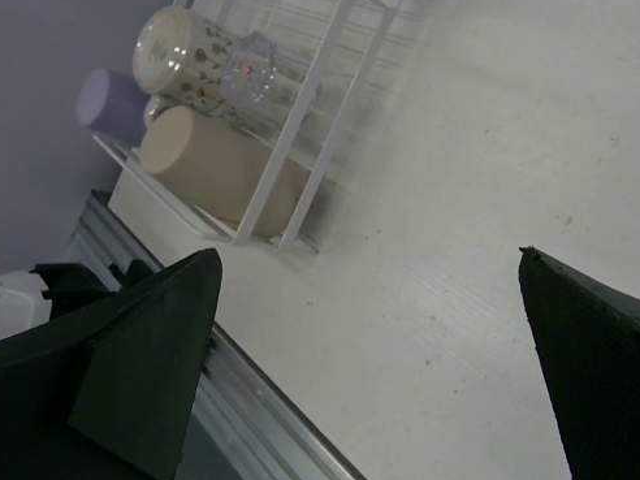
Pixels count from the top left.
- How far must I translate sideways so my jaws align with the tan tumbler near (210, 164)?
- left: 125 millimetres
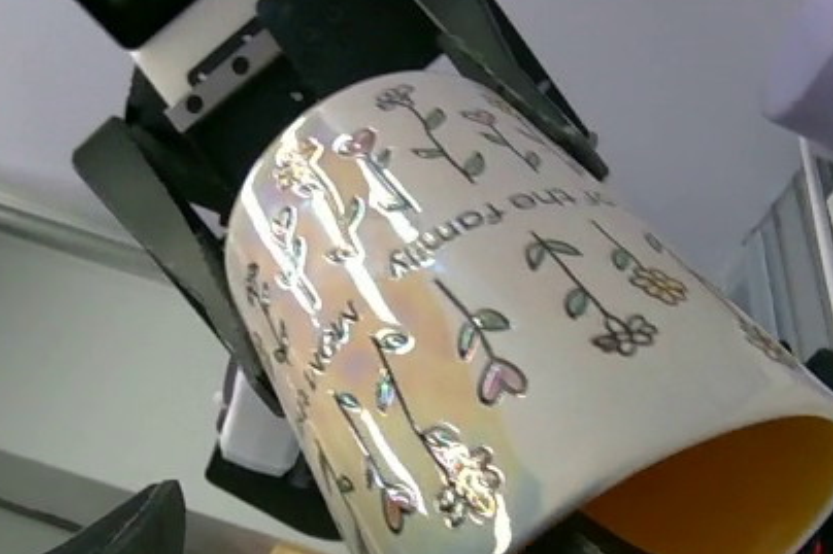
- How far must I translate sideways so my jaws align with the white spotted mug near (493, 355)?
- right: 23 millimetres
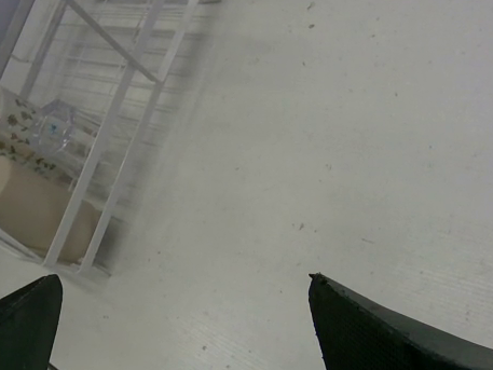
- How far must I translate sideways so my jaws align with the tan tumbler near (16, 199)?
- left: 164 millimetres
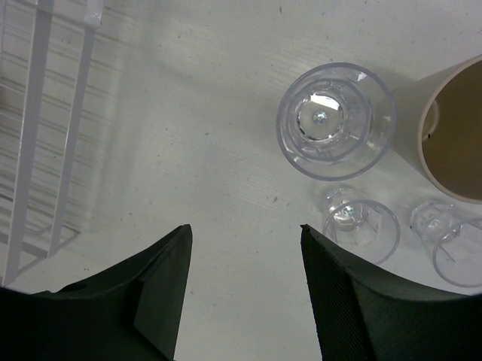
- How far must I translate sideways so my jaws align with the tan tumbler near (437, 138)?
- right: 176 millimetres
